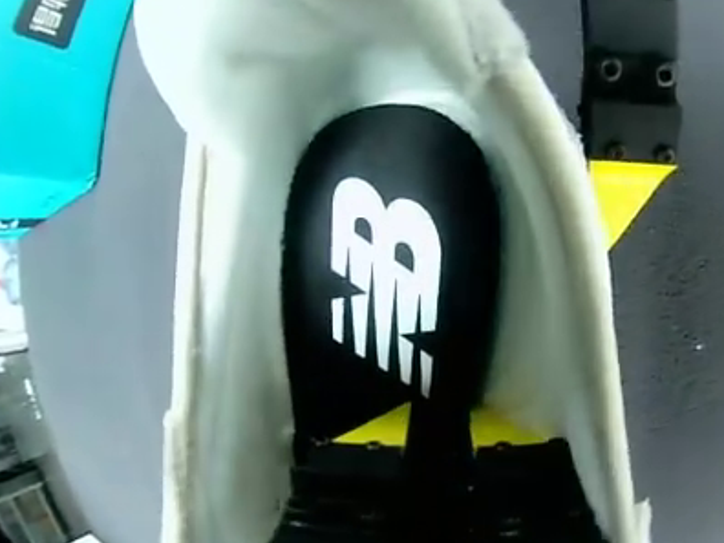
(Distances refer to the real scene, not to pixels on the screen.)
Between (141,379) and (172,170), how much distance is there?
0.432 ft

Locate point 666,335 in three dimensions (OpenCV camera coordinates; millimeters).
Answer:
(104, 23, 101)

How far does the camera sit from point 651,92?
55 millimetres

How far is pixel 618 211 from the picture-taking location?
2.85 inches

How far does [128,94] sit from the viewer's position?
0.703ft

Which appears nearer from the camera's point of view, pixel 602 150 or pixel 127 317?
pixel 602 150

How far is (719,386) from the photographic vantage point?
9.2cm

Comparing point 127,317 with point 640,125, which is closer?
point 640,125

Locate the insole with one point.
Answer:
(390,258)

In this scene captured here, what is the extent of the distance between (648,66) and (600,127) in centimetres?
1.8

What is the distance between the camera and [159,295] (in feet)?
0.652

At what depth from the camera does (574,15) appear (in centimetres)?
10.6

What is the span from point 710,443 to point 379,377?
134 millimetres

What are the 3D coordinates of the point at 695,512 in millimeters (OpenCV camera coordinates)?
(136, 108, 93)

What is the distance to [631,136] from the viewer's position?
0.061 metres

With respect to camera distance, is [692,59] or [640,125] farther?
[692,59]

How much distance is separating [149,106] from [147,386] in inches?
6.84

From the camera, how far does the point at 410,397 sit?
0.355ft
